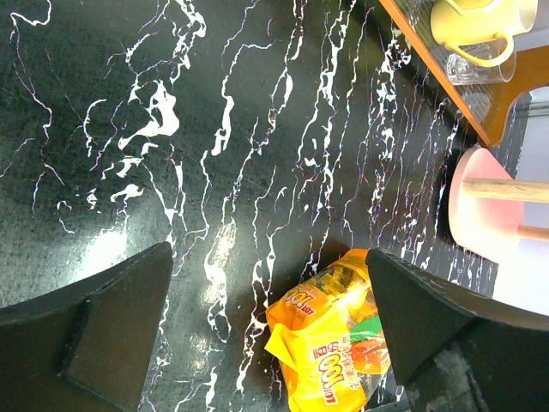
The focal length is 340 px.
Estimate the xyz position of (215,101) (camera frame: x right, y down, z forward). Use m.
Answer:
(-0.050, -0.089, 0.276)

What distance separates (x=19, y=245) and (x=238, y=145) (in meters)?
0.174

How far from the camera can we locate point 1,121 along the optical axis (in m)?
0.190

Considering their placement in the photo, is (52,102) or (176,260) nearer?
(52,102)

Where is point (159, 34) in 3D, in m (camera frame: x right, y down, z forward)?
(-0.084, -0.127, 0.241)

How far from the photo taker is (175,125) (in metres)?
0.256

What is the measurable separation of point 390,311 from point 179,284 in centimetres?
19.4

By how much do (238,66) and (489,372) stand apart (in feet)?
0.909

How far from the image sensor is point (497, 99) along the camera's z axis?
0.622 meters

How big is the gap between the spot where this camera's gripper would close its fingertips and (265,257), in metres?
0.182

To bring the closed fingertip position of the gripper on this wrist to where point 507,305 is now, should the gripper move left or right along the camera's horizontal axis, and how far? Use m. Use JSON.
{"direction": "right", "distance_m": 0.062}

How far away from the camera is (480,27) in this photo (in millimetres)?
408

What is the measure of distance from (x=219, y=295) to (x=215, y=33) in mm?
222

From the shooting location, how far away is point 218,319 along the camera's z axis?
11.89 inches

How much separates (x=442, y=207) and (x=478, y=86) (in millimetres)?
219

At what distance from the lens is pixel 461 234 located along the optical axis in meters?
0.568

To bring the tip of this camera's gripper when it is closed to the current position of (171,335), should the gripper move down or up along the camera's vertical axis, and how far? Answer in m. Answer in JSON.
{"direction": "down", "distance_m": 0.084}

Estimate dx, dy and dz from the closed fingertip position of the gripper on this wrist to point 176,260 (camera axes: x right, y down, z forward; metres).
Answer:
(-0.078, 0.022, 0.120)

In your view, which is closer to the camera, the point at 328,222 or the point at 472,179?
the point at 328,222

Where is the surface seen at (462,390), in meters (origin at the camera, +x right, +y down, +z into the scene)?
(0.045, 0.043, 0.079)

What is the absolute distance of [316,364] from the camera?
1.008 feet

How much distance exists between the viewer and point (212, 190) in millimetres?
283

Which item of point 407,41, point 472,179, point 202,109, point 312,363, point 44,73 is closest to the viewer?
point 44,73

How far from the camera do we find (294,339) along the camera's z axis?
29.6 cm

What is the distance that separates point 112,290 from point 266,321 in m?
0.267

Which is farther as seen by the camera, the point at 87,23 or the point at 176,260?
the point at 176,260

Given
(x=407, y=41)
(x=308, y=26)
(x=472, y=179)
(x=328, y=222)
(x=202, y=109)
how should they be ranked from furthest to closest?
(x=472, y=179) > (x=407, y=41) > (x=328, y=222) > (x=308, y=26) > (x=202, y=109)
